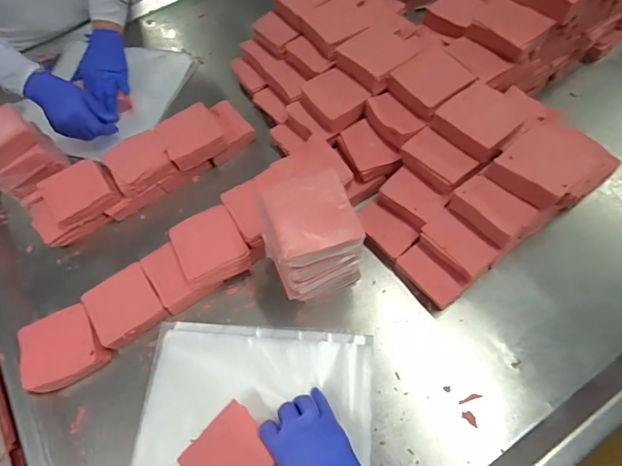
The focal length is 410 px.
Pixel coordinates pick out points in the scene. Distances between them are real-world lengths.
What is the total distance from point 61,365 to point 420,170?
547 millimetres

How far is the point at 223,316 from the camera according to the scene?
1.941 ft

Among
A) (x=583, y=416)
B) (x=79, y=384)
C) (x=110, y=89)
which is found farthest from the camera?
(x=110, y=89)

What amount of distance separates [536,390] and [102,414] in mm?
556

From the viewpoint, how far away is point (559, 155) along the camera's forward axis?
533mm

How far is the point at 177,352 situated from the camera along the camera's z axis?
22.16 inches

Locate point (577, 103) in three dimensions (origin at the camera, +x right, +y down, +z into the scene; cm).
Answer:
(47.5, -23.2, 73.7)

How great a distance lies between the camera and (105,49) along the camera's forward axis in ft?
2.58

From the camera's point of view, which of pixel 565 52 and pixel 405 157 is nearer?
pixel 405 157

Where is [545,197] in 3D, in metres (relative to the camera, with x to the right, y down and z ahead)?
(0.279, -0.042, 0.492)

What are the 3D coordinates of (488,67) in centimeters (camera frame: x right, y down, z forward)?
(26.9, -25.1, 62.6)

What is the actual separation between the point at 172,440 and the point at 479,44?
2.312 ft

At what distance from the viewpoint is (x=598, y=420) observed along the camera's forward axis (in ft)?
1.57

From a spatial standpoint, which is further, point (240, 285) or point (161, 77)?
point (161, 77)

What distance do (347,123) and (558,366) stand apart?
0.44m

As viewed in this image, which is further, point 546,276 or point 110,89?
point 110,89

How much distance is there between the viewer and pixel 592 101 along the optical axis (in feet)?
2.37

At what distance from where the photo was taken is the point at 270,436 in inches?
18.35

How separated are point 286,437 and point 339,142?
42.1 cm

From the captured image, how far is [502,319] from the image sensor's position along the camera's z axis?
561 mm

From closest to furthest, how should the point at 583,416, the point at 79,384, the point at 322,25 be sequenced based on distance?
the point at 583,416 → the point at 79,384 → the point at 322,25

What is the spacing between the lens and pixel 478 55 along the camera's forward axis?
0.63 metres

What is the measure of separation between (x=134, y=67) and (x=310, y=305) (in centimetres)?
64.1
